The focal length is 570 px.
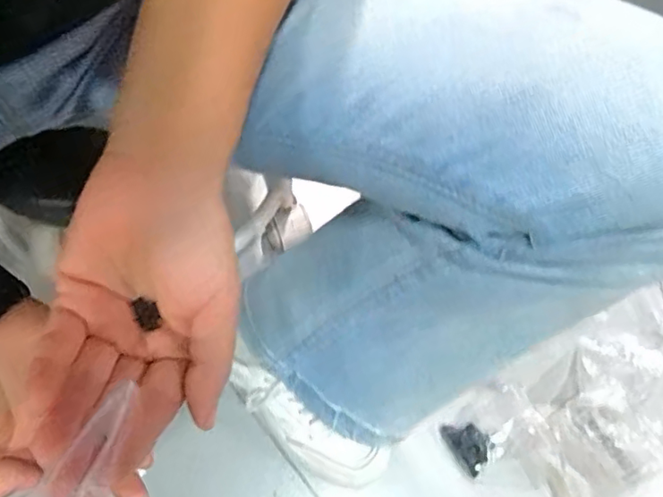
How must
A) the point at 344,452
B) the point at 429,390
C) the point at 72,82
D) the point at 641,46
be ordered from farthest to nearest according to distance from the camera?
the point at 344,452 > the point at 429,390 > the point at 72,82 > the point at 641,46

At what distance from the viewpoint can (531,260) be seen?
26.7cm

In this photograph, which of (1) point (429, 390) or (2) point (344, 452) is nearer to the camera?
(1) point (429, 390)

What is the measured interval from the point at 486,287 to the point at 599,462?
1.259 ft

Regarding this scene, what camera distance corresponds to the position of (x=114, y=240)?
22.2 centimetres

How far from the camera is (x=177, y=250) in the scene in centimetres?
21.8

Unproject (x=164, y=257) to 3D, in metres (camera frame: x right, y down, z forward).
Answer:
(-0.067, 0.004, 0.218)

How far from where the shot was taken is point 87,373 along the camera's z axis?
8.39 inches

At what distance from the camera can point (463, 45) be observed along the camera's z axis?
10.19 inches

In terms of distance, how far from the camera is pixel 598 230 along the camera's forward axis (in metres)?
0.243

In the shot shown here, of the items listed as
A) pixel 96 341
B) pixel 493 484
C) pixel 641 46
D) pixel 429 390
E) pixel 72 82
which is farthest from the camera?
pixel 493 484

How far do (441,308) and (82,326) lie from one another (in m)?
0.201

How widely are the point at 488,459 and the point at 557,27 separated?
43.3cm

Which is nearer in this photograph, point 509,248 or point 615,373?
point 509,248

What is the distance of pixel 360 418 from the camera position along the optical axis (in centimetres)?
44.2

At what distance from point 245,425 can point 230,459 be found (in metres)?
0.036

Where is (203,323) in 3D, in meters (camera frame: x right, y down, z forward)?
(-0.052, 0.030, 0.223)

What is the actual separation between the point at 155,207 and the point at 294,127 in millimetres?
106

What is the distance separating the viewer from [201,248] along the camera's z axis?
218 millimetres

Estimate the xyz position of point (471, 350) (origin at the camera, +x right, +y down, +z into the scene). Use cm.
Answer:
(8.8, 6.6, 36.9)

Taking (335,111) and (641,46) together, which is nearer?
(641,46)

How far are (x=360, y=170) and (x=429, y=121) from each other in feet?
0.155

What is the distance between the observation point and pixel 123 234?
0.728 ft
